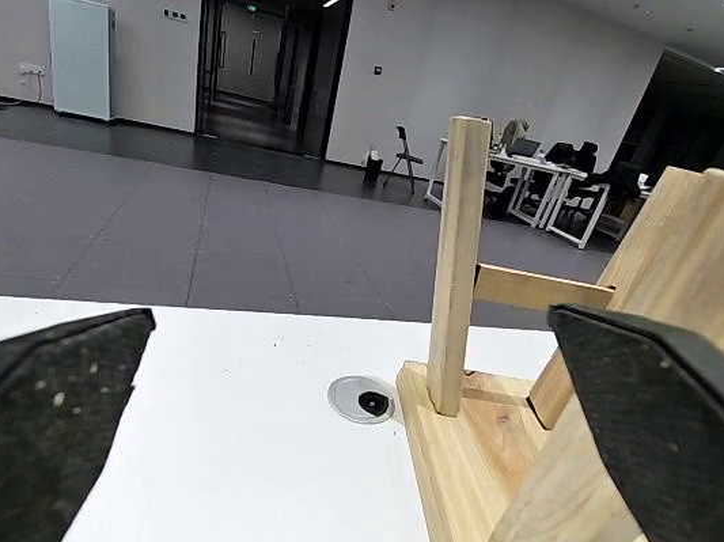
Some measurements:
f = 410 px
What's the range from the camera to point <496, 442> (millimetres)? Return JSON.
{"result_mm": 302}
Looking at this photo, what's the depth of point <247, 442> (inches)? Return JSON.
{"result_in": 11.0}
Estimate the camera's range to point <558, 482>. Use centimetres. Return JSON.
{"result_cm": 17.4}
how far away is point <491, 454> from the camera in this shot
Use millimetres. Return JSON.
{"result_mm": 288}
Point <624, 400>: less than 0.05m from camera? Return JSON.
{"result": false}
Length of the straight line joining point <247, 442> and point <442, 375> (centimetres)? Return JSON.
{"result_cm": 15.2}
